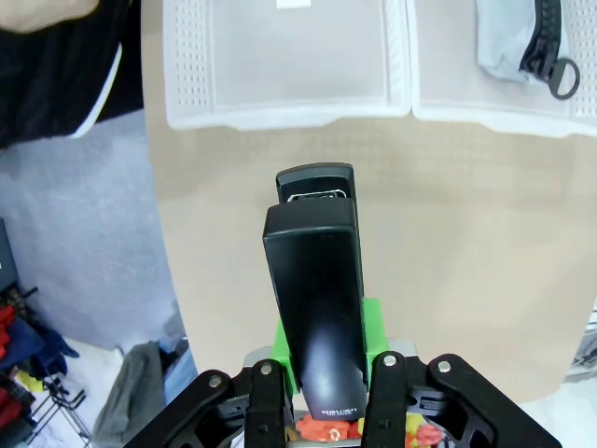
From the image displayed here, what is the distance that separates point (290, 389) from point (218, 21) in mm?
355

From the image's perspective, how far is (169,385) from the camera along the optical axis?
1402 mm

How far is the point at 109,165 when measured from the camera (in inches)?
57.44

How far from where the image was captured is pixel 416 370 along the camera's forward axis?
100mm

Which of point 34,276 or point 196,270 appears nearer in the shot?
point 196,270

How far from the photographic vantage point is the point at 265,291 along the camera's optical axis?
16.36 inches

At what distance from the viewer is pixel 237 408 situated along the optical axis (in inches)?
3.86

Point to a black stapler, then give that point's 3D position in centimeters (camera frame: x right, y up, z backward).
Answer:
(313, 298), at (0.5, -2.2, -10.5)

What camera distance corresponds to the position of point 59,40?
302mm

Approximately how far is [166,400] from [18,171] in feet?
5.44

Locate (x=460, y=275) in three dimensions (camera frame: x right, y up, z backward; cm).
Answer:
(18.8, -5.5, -36.3)

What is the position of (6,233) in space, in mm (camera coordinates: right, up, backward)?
(-2085, -33, -1763)

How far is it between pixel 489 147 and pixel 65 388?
11.279 ft

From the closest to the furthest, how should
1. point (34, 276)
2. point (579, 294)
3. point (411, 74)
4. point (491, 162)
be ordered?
point (411, 74), point (491, 162), point (579, 294), point (34, 276)

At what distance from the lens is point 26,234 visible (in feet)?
5.66

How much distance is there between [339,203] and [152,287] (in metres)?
1.75

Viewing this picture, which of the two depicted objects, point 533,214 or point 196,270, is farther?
point 196,270

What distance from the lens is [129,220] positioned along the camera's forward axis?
1524 mm
